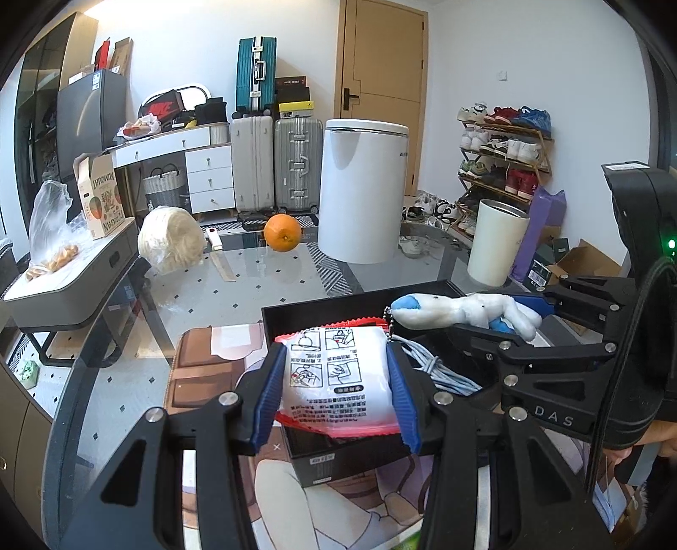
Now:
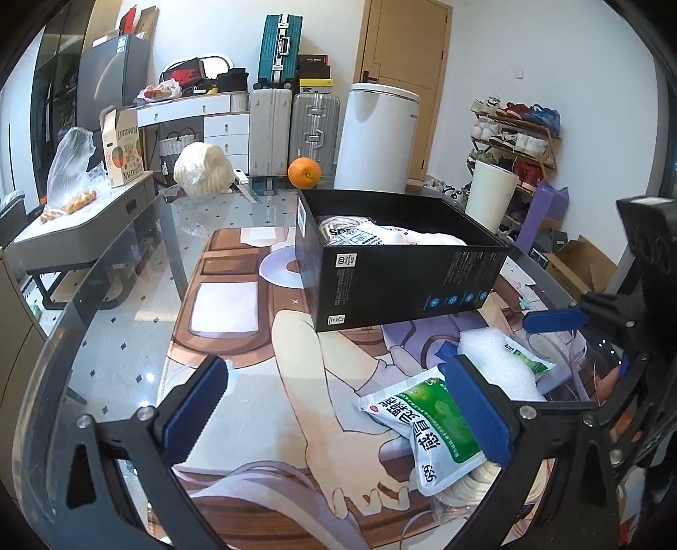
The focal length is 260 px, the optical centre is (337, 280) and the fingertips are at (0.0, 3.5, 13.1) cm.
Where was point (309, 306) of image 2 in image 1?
[292, 452]
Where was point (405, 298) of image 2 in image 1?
[395, 450]
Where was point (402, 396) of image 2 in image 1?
out of view
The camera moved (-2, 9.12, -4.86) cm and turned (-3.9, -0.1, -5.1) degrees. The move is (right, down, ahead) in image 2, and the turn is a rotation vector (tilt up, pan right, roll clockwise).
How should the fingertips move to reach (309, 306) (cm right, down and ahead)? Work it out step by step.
In image 1: (292, 452)
Lens distortion: too large to triangulate
Depth by eye ~ 20.6 cm
Right of the camera = (x - centre x) * depth / focal length = (309 - 337) * 20.6 / 260 = -2.2 cm
Down from the camera = (y - centre y) * depth / focal length = (306 - 280) * 20.6 / 260 = 2.1 cm
Offset = (right, down, depth) - fingertips = (-2.2, 2.1, 20.6) - (0.0, 3.5, 13.1) = (-2.2, -1.4, 7.5) cm
If I closed now, would that point be between the fingertips? no
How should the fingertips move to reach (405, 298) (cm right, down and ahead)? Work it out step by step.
In image 1: (395, 450)
Lens distortion: too large to triangulate
Depth by eye ~ 19.5 cm
Right of the camera = (x - centre x) * depth / focal length = (405 - 337) * 19.5 / 260 = 5.1 cm
Down from the camera = (y - centre y) * depth / focal length = (298 - 280) * 19.5 / 260 = 1.4 cm
Offset = (right, down, depth) - fingertips = (5.1, 1.4, 19.5) - (0.0, 3.5, 13.1) = (5.1, -2.1, 6.4) cm
If I closed now, would that point be between the fingertips? no
